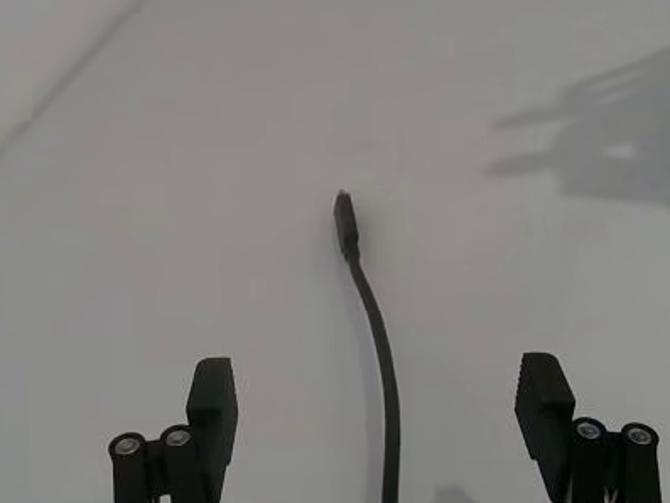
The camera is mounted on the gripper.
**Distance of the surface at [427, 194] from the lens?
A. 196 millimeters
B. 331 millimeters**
B.

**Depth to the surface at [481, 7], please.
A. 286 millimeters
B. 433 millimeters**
B.

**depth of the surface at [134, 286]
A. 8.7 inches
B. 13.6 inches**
B.

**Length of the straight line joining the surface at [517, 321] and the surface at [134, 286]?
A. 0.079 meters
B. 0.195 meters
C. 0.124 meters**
B.

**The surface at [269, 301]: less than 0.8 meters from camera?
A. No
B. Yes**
B.

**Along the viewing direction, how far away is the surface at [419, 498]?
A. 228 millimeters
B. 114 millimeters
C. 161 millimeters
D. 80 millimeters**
A.

